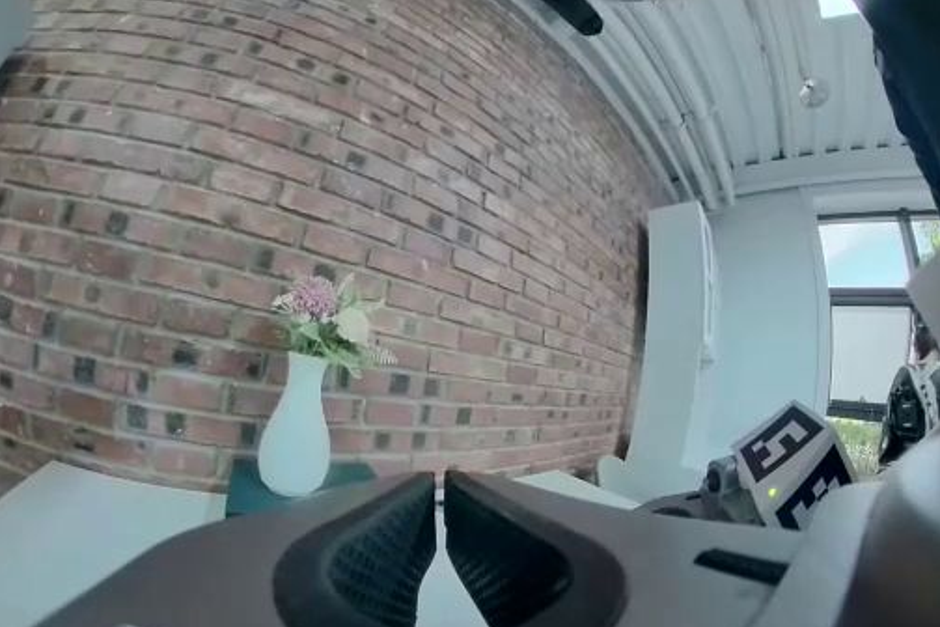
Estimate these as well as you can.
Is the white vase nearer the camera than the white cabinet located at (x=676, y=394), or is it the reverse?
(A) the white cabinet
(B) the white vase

(B) the white vase

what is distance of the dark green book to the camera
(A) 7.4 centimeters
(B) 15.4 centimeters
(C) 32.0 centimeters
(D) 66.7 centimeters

(C) 32.0 centimeters

